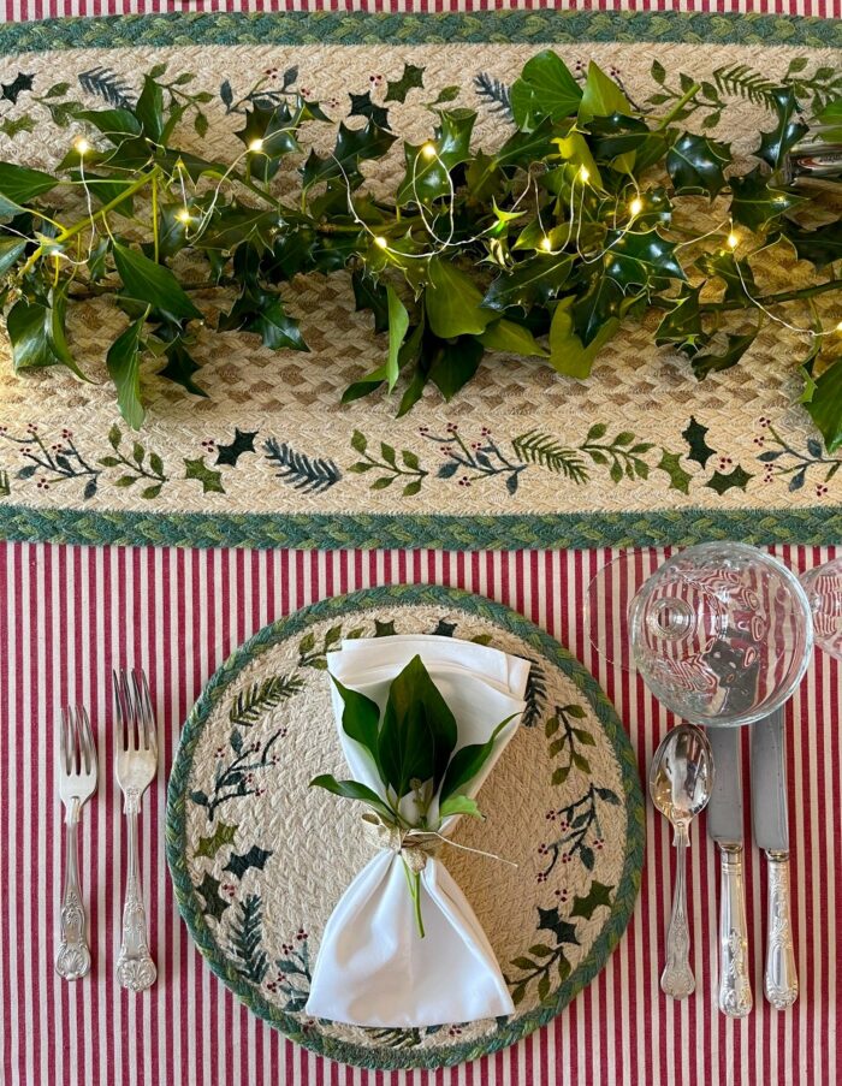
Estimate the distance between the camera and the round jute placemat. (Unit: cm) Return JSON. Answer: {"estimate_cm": 104.5}
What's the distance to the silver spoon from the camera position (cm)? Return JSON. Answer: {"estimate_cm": 104.8}
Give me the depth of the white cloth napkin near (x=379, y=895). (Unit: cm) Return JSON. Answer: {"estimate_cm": 101.2}
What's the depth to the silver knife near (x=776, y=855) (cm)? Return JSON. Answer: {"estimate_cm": 105.2}
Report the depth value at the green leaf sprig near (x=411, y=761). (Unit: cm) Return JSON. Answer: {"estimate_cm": 99.4}
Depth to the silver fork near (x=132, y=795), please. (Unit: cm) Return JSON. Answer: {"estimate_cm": 104.8}
